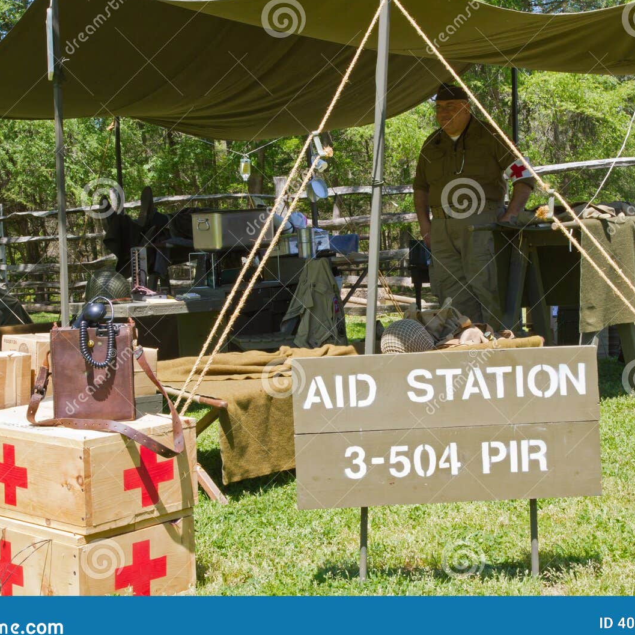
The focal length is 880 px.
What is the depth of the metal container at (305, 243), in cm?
659.4
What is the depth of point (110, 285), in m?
5.906
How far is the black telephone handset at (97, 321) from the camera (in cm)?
280.7
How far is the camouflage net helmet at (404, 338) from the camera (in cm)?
461.7
